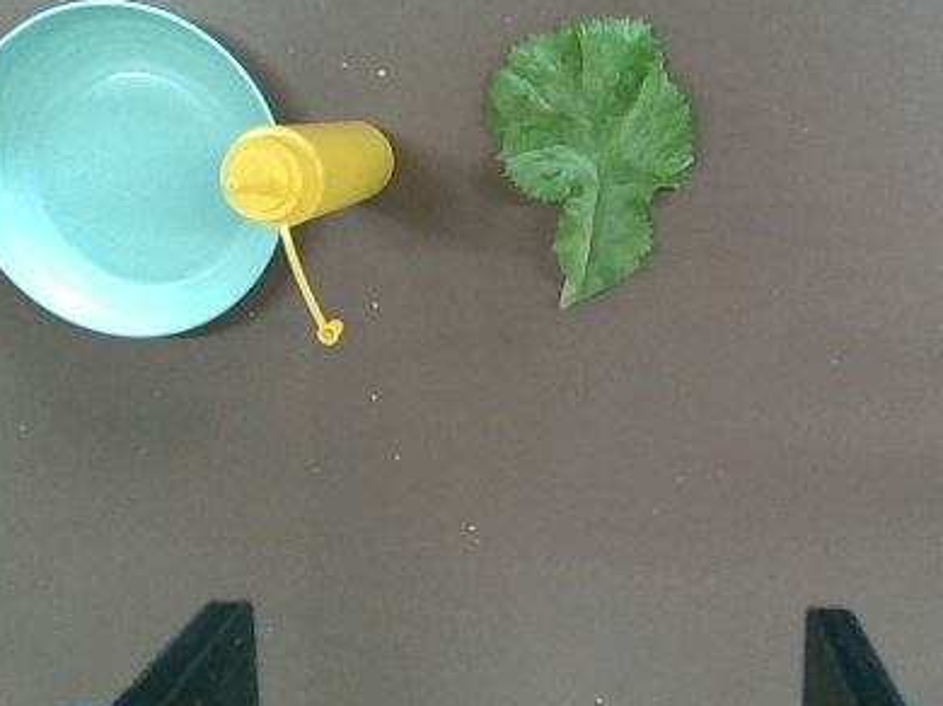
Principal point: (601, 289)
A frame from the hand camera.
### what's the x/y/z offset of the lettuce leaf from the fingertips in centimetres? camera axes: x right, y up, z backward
(0.2, 16.2, -38.5)

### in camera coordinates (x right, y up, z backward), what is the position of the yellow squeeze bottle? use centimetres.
(-14.1, 5.1, -41.8)

